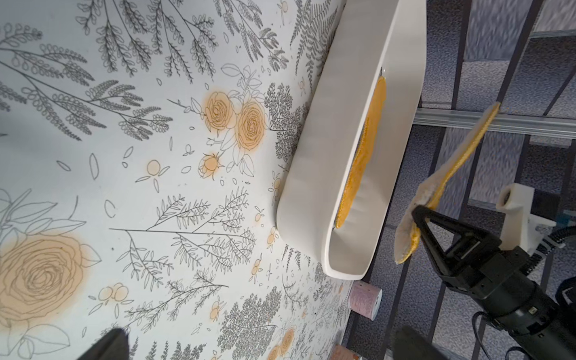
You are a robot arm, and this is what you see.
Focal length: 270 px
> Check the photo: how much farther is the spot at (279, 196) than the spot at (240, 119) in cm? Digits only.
8.2
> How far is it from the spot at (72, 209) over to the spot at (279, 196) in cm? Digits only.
20.6
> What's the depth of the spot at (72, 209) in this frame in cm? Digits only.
12.8
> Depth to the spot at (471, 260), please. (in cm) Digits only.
32.7
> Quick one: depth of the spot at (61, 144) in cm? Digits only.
11.8
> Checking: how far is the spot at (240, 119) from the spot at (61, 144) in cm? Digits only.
13.1
